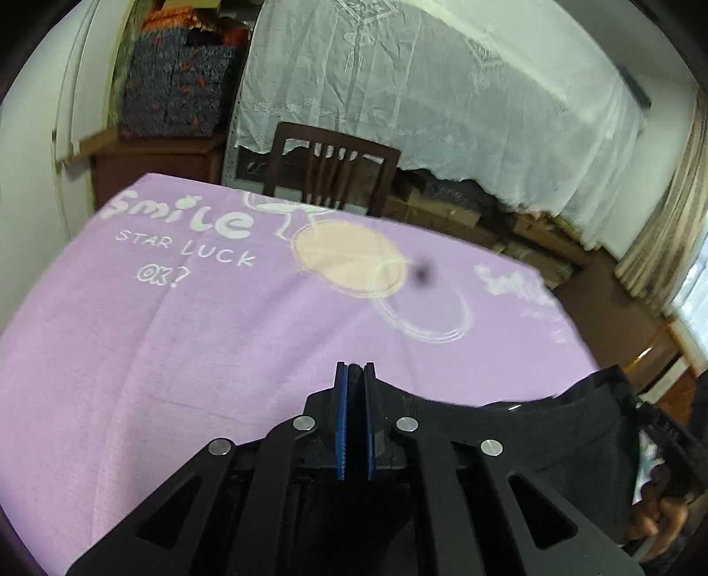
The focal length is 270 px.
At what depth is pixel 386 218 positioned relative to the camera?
3.515 ft

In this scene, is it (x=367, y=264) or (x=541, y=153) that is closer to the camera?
(x=367, y=264)

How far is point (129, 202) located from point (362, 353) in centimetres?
38.2

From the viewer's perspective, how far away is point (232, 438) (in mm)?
151

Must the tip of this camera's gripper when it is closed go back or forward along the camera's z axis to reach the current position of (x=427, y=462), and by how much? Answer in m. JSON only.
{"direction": "back", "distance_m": 0.071}

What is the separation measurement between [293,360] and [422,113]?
2.962ft

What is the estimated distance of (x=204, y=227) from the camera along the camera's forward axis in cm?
29.4

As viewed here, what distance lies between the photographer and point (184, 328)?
19.4 cm

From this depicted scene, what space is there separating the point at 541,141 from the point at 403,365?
1.172 m

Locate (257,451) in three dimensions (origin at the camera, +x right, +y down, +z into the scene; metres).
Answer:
(-0.028, 0.043, 0.067)

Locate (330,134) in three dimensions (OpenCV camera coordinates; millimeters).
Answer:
(-62, -425, 600)

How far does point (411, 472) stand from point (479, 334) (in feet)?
0.980

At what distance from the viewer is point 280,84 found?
61.2cm

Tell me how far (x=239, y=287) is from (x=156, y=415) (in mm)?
145

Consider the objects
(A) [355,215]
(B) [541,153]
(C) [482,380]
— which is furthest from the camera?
(B) [541,153]

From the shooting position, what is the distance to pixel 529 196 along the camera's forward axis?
96.5 cm

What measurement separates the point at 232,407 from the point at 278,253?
190mm

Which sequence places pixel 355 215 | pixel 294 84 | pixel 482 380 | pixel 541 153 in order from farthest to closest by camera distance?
pixel 541 153
pixel 294 84
pixel 355 215
pixel 482 380

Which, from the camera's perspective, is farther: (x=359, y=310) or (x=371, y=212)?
(x=371, y=212)

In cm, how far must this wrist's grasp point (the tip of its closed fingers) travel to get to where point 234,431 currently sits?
9.8

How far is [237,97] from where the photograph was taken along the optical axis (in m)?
0.633

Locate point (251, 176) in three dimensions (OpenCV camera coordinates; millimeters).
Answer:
(-396, -481, 912)

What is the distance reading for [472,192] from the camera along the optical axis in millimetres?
1005

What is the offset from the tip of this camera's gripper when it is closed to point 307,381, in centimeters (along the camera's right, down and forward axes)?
(-3.6, 2.6, 7.2)

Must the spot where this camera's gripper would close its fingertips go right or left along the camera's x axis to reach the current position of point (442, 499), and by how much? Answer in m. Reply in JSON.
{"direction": "right", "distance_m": 0.020}

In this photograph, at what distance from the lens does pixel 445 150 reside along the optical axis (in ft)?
2.779

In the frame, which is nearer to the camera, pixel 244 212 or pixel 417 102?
pixel 244 212
